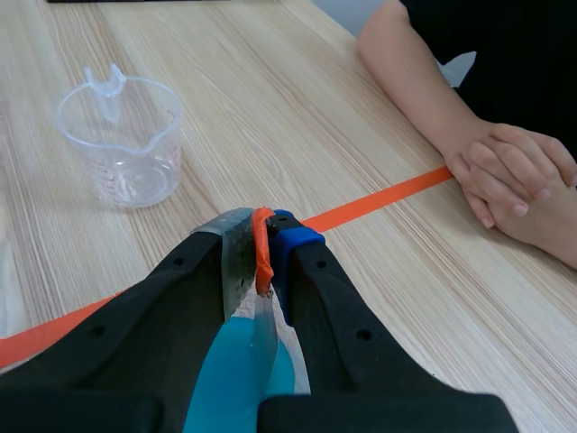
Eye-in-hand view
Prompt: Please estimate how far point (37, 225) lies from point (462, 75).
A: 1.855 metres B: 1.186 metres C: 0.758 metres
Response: C

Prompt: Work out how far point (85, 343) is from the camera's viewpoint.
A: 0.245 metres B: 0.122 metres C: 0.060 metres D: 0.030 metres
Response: C

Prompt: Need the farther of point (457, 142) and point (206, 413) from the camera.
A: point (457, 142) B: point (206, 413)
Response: A

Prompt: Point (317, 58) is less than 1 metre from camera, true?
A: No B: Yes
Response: B

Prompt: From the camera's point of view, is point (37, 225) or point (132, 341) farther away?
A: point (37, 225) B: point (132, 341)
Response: A

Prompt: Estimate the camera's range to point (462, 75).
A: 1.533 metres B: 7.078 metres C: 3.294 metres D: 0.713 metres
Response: D

